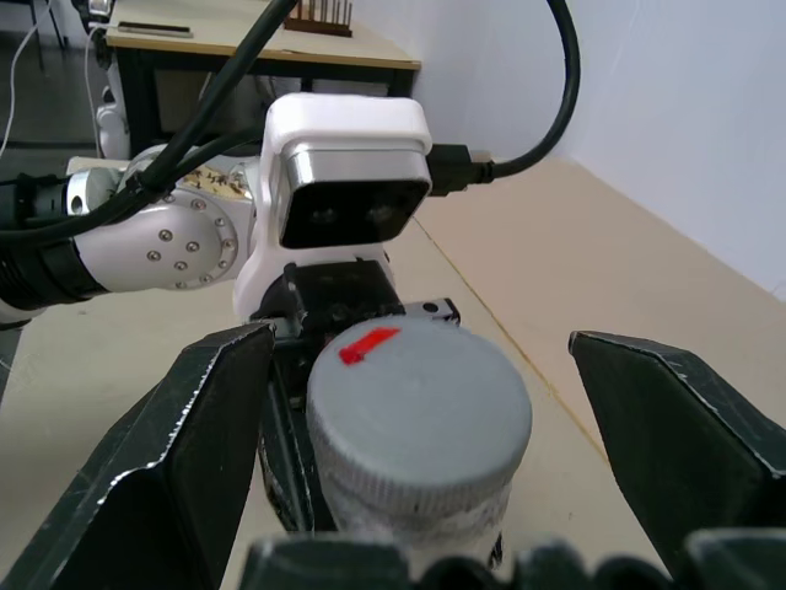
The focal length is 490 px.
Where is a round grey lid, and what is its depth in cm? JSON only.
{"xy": [421, 423], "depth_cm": 9.1}
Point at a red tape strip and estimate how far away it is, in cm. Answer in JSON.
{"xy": [353, 353], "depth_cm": 10.5}
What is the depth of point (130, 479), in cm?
5.6
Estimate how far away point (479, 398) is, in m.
0.10
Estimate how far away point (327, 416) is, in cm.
9.2
